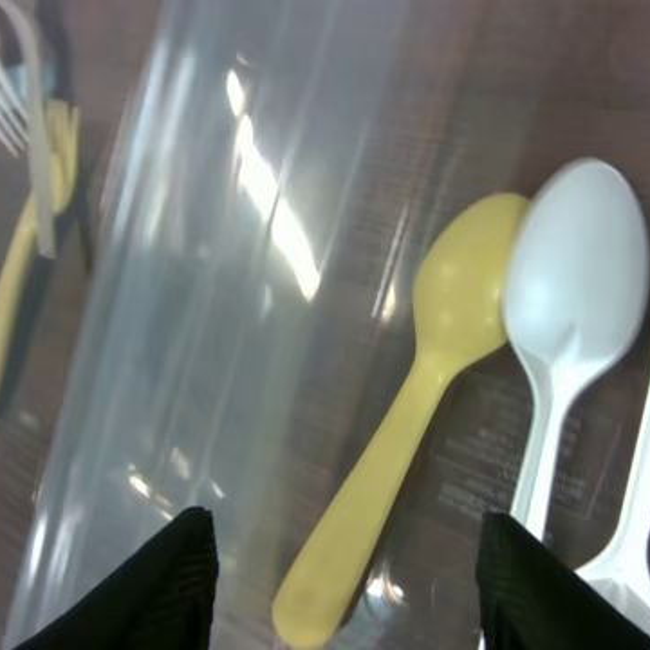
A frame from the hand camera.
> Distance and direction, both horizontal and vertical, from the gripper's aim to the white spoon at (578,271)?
62 millimeters to the right, then 18 millimeters up.
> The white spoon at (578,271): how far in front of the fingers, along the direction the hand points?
79 millimeters.
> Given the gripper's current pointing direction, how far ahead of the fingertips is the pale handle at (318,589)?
66 millimeters.
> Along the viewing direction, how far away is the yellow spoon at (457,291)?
177 millimeters.
